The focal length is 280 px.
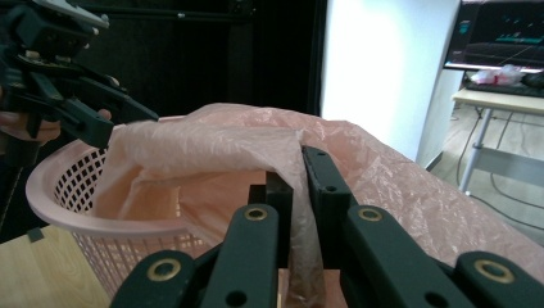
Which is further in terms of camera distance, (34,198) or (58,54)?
(58,54)

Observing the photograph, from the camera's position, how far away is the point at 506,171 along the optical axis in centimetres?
155.3

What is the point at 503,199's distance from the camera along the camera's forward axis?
1793 millimetres

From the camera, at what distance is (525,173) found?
1.498 metres

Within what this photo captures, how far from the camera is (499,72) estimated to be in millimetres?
1408

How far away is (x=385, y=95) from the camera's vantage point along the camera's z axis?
1720 millimetres

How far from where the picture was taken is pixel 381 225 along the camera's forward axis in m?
0.066

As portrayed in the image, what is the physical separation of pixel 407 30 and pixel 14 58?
1736 mm

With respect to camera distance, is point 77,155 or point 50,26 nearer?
point 50,26

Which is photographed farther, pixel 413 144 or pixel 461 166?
pixel 461 166

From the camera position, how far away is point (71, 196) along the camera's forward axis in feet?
0.972

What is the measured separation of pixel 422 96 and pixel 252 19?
1073mm

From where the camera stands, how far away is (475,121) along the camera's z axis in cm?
322.9

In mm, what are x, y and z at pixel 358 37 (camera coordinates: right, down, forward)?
(530, -702, 1686)

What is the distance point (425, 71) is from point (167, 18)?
4.499 ft

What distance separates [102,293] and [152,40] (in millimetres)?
1143

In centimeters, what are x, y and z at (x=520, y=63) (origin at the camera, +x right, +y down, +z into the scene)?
(122.5, -44.3, 136.5)
